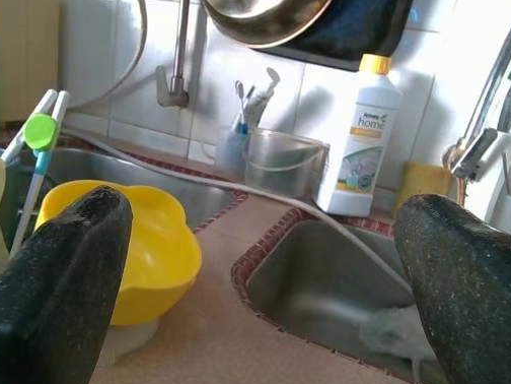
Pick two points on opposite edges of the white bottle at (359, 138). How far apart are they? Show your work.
Real size ~ 22.1 cm
Endpoints: (338, 213), (383, 57)
Size in pixels = sqrt((383 - 338)**2 + (213 - 57)**2) = 162 px
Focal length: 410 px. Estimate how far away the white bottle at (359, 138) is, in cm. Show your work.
Depth = focal length * real size / size in pixels = 410 * 22.1 / 162 = 55.9 cm
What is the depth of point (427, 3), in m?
0.57
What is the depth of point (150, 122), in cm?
78.7
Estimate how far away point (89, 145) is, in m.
0.76
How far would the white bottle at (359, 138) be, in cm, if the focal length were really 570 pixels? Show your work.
Depth = focal length * real size / size in pixels = 570 * 22.1 / 162 = 77.8 cm
